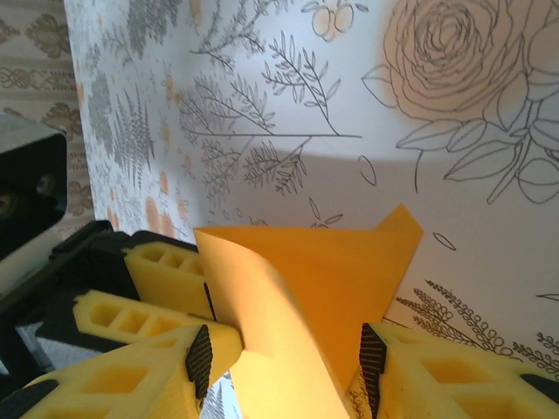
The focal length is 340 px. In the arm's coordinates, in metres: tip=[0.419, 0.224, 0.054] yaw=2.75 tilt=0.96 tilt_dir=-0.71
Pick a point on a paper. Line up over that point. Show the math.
Paper: at (300, 290)
Going straight down, the gripper lands at: (353, 310)
Offset right in the image: about -0.012 m
Offset up in the image: about 0.007 m
Image right, in the arm's axes = (cos(yaw), sin(yaw)) = (cos(2.75), sin(2.75)) = (-0.924, 0.382)
Image up, in the arm's axes = (-sin(yaw), cos(yaw)) = (-0.382, -0.924)
Move = offset right * image right + offset up * image up = -0.012 * (-0.924, 0.382) + 0.007 * (-0.382, -0.924) = (0.008, -0.011) m
Goal = tip + move = (0.419, 0.224) + (0.008, -0.011) = (0.427, 0.213) m
Length of the move = sqrt(0.008^2 + (-0.011)^2) = 0.014 m
Lined up before moving (within 0.02 m)? 0.014 < 0.02, so yes
